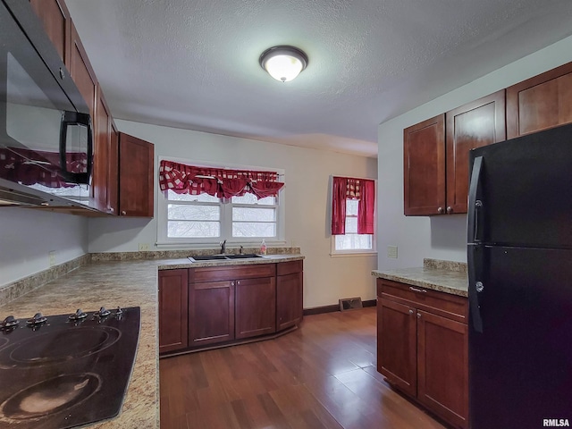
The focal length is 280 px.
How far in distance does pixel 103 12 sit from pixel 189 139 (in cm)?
199

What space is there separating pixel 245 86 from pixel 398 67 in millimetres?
1213

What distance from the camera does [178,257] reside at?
3.38 metres

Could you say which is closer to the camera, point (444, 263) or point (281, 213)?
point (444, 263)

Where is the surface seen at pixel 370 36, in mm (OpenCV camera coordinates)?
(525, -1109, 1763)

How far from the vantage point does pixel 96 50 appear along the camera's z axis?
1913 millimetres

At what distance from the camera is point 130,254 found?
322 cm

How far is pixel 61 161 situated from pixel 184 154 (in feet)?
9.16

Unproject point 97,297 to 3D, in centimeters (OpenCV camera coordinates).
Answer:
(-100, 44, 151)

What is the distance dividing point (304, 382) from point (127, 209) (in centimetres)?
226

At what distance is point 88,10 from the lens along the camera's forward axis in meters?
1.55

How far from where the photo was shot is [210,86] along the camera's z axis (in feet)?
7.89

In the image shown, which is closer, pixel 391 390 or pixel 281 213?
pixel 391 390

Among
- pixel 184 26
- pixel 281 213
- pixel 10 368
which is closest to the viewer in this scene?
pixel 10 368

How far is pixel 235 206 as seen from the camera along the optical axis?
151 inches

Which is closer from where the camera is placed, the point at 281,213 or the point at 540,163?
the point at 540,163

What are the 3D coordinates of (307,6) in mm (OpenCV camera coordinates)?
(118, -1118, 1525)

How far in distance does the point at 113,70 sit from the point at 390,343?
3.01 m

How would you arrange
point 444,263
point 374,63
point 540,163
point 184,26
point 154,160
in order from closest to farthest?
1. point 540,163
2. point 184,26
3. point 374,63
4. point 444,263
5. point 154,160

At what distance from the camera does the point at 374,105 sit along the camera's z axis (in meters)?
2.79

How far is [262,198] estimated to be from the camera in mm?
4035

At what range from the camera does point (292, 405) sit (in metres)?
2.05

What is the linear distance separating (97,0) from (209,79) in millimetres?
880
